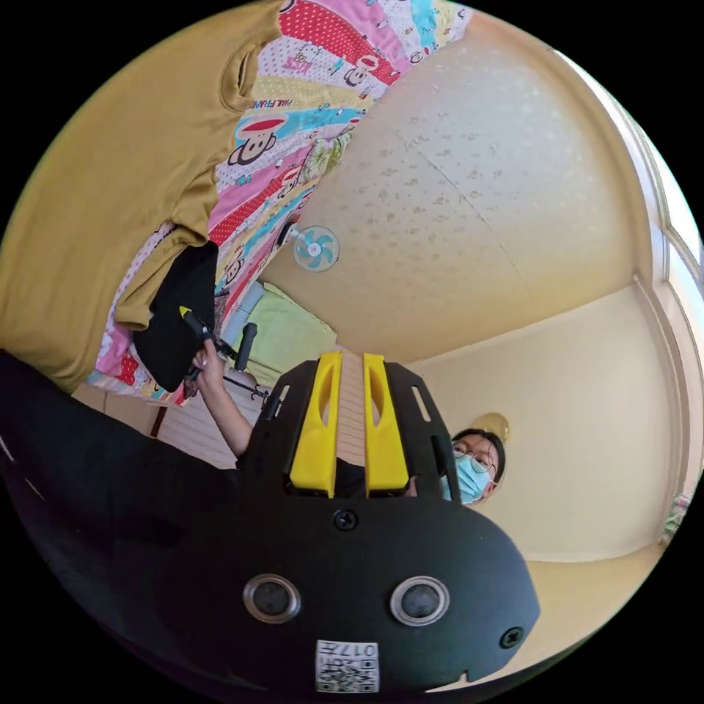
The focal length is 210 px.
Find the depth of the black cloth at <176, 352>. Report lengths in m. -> 0.439 metres.
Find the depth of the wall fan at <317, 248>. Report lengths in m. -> 1.399 metres.
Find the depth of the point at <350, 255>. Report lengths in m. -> 1.744 metres.
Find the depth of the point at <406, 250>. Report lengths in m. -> 1.584 metres.
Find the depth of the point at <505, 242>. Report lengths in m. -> 1.226 metres.
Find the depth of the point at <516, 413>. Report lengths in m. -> 1.635 metres.
